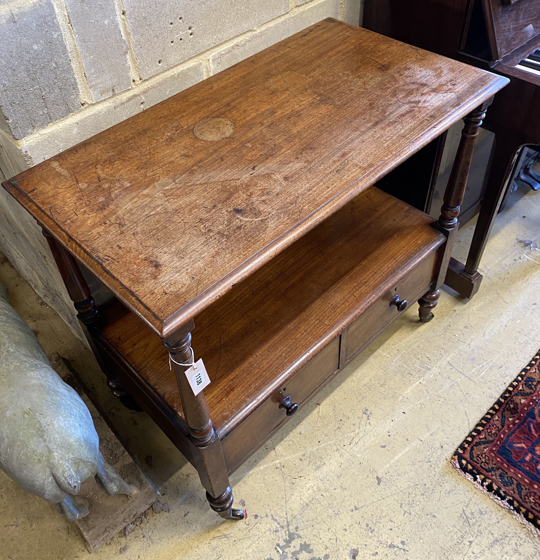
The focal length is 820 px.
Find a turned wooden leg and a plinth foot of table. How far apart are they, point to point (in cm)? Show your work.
Turned wooden leg: at (454, 202), depth ≈ 192.1 cm
Plinth foot of table: at (462, 279), depth ≈ 228.2 cm
Difference in the image plane ≈ 20.8 cm
Depth difference = 228.2 − 192.1 = 36.1 cm
Total distance = √(difference in the image plane² + depth difference²) = √(20.8² + 36.1²) = 41.7 cm
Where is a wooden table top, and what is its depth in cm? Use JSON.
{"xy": [242, 164], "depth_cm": 157.6}
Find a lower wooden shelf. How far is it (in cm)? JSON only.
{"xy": [291, 319], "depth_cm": 181.4}
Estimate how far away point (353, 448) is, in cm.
199.9
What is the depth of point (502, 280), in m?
2.366
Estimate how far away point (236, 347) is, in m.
1.770
